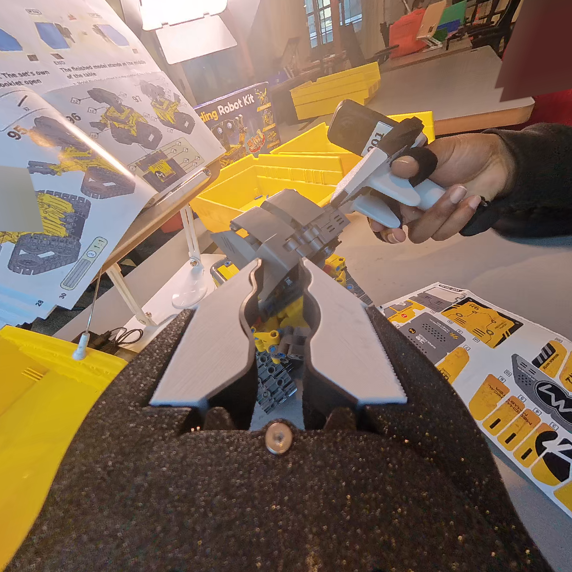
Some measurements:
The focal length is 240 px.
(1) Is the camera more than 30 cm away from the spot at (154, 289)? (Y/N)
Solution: Y
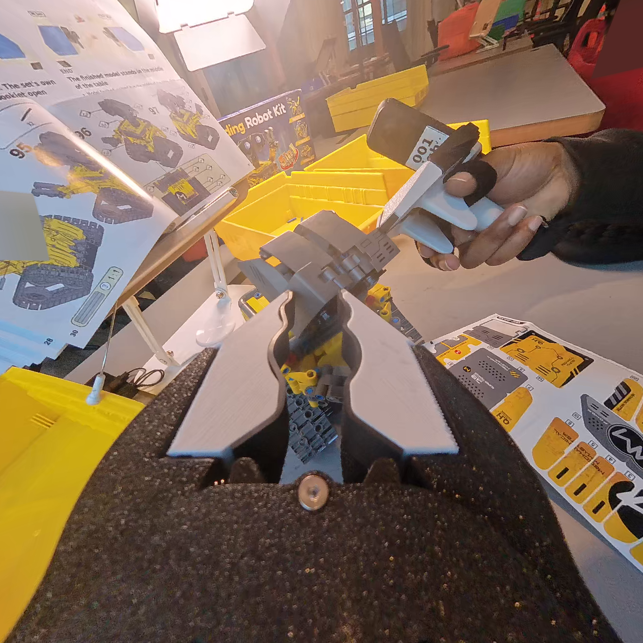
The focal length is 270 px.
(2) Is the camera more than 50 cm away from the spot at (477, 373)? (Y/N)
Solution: N
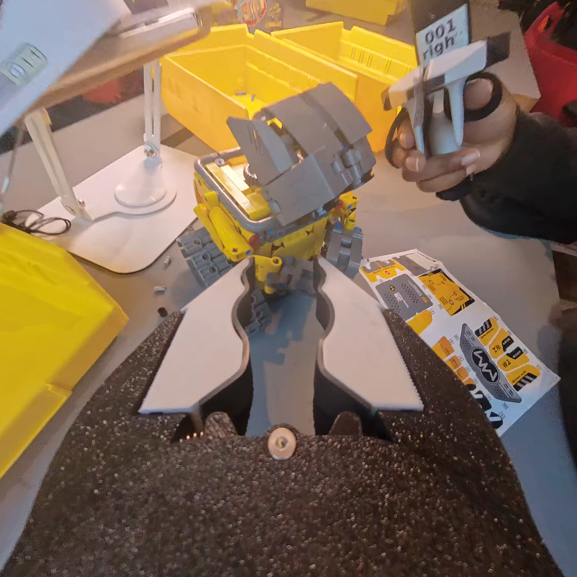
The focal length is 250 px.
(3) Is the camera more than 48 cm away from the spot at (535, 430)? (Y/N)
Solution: N
